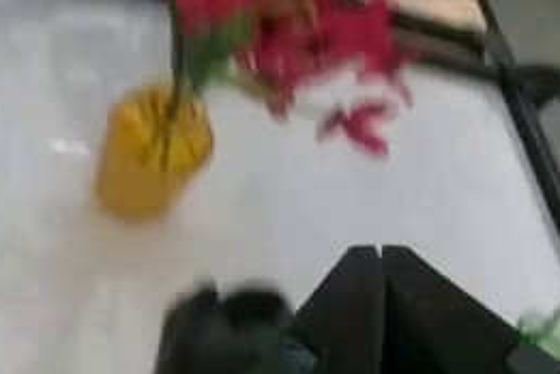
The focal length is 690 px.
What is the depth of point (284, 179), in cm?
59.2
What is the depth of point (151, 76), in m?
0.59
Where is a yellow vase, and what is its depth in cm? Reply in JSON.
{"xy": [157, 153], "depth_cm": 45.6}
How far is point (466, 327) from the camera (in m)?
0.07
